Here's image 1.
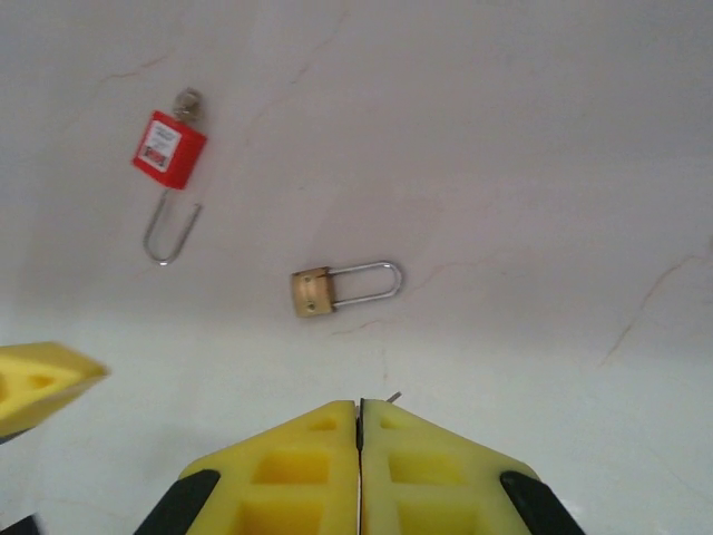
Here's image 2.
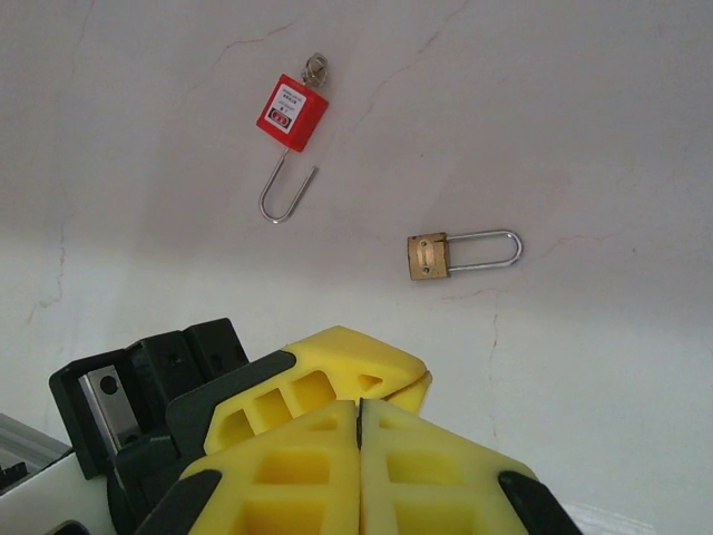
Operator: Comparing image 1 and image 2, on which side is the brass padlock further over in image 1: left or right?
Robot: left
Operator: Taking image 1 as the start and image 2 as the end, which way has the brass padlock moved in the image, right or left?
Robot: right
